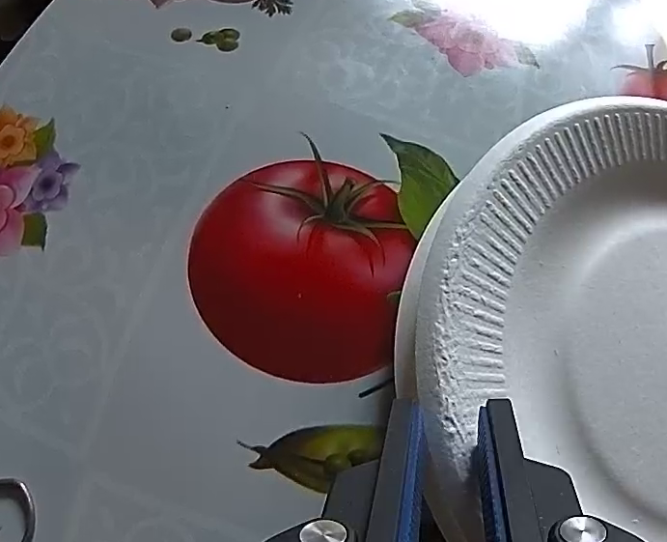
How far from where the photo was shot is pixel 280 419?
0.472 feet

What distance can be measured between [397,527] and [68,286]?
0.116 meters

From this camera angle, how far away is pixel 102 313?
0.152 meters

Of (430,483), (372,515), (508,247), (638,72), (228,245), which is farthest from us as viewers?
(638,72)

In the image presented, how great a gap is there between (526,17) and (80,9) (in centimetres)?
17.9

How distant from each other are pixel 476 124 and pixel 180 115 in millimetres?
98

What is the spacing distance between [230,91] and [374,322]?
9.1 centimetres

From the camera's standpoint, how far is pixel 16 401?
0.138m

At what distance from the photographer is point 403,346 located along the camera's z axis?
138 mm

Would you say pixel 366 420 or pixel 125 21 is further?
pixel 125 21

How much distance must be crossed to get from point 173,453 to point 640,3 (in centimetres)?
28.0

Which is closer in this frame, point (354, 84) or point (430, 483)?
point (430, 483)

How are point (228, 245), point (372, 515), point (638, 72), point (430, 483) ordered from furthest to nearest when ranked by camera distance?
1. point (638, 72)
2. point (228, 245)
3. point (430, 483)
4. point (372, 515)

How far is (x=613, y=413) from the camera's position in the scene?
13.6 cm

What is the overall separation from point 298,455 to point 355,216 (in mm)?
70

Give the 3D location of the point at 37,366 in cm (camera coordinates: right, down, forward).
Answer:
(-8.0, 2.5, 14.3)

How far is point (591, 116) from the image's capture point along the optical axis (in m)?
0.160

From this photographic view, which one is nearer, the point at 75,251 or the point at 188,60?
the point at 75,251

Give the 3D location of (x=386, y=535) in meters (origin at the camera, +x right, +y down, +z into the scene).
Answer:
(0.006, 0.037, 0.077)

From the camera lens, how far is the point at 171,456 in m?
0.137

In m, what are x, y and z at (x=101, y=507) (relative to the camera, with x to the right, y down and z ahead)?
(-0.059, 0.056, 0.130)

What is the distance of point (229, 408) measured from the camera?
0.144 metres

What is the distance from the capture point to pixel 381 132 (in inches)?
7.36
